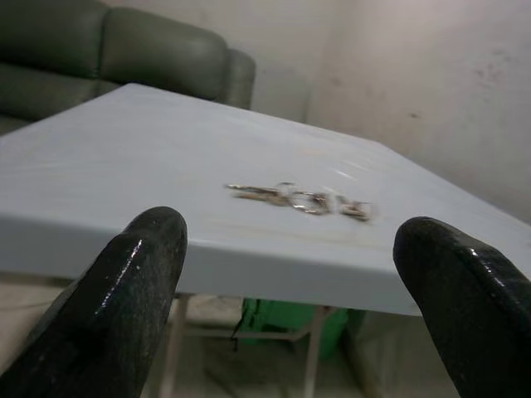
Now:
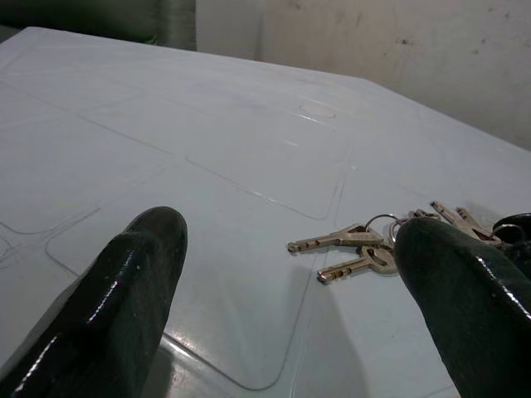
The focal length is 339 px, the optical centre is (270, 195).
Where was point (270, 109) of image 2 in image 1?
[268, 144]
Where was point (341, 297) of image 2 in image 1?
[238, 203]
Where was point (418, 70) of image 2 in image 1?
[424, 138]
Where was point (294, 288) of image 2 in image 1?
[218, 196]
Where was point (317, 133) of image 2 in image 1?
[291, 160]
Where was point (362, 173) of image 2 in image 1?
[302, 179]
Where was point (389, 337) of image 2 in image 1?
[249, 215]
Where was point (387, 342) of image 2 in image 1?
[246, 215]
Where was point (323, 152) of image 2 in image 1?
[286, 167]
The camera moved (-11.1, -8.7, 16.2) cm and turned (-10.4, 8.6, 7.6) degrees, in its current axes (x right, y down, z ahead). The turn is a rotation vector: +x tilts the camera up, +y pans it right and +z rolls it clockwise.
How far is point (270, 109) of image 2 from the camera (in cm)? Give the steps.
Match in image 1: (268, 144)
Lens distortion: small
Without the rotation = (268, 144) rotated by (10.4, -8.6, -7.6) degrees = (204, 82)
Shift in x = 204 - 270 = -66 px
Pixels from centre = 204 - 270 = -66 px
Depth = (focal length × move right - pixels from centre × move ahead) / shift = (339 × (-11.1) - (-66) × 16.2) / (-66) = (-3762.9 - (-1069.2)) / (-66) = -2693.7 / (-66) = 40.8 cm
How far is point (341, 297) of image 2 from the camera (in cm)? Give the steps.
Match in image 1: (238, 203)
Lens distortion: small
Without the rotation = (238, 203) rotated by (10.4, -8.6, -7.6) degrees = (182, 148)
Shift in x = 182 - 341 = -159 px
Pixels from centre = 182 - 270 = -88 px
Depth = (focal length × move right - pixels from centre × move ahead) / shift = (339 × (-11.1) - (-88) × 16.2) / (-159) = (-3762.9 - (-1425.6)) / (-159) = -2337.3 / (-159) = 14.7 cm
